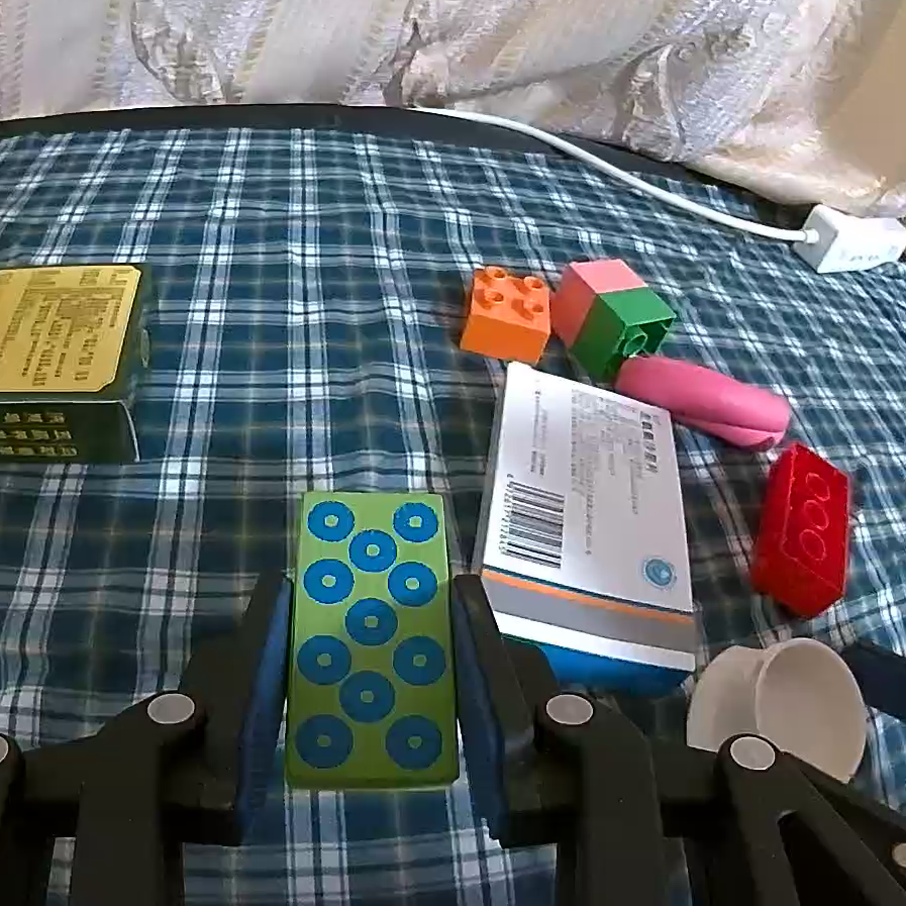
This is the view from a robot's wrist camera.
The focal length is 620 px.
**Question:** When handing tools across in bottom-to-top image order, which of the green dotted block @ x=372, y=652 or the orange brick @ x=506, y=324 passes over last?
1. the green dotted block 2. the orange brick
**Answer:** 2

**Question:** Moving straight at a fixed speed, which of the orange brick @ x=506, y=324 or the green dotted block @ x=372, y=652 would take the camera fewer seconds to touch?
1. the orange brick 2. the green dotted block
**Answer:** 2

